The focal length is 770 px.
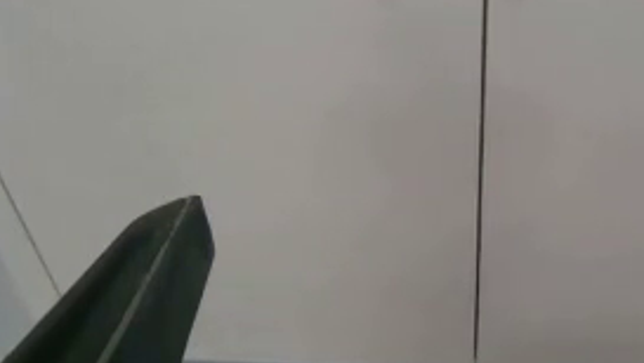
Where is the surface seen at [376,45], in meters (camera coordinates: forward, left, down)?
(0.530, -0.039, -0.091)

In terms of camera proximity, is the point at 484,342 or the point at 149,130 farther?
the point at 484,342

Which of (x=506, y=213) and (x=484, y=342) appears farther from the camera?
(x=484, y=342)

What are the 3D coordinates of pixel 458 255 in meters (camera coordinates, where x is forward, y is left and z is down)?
(0.641, -0.117, 0.062)

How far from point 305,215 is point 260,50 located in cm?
14.9

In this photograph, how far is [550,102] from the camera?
534mm

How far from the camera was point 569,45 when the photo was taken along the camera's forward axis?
50.4 cm

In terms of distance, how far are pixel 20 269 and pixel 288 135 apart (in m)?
0.303

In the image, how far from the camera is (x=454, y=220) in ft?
2.024

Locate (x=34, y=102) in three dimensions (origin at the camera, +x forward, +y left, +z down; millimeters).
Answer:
(610, 206, -56)

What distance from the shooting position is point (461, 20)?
508mm

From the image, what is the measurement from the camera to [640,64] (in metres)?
0.503

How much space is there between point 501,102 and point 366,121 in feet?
0.323

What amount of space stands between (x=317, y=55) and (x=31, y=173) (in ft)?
0.866

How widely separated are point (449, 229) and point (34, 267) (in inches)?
14.65

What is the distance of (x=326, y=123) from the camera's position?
0.579 m

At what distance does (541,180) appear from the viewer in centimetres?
57.6

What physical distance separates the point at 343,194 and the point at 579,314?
0.242 metres

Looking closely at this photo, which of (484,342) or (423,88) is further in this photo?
(484,342)

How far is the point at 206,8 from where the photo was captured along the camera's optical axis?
0.535 m

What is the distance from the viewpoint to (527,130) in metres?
0.551
